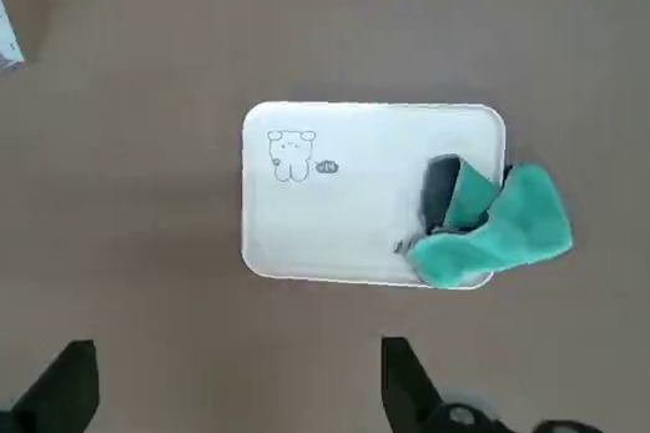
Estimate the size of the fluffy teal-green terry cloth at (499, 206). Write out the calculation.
True span: about 15.0 cm
Opposite edges: (426, 229), (556, 189)
Span in the image = sqrt((556 - 426)^2 + (229 - 189)^2) = 136 px
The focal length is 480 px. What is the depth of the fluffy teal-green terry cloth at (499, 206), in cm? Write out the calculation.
Depth = focal length * true span / span in the image = 480 * 15.0 / 136 = 52.9 cm
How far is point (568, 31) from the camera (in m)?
0.544
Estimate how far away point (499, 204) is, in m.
0.547
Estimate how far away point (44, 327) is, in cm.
67.8
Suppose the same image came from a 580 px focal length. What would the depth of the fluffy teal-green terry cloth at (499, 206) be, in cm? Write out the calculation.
Depth = focal length * true span / span in the image = 580 * 15.0 / 136 = 64.0 cm
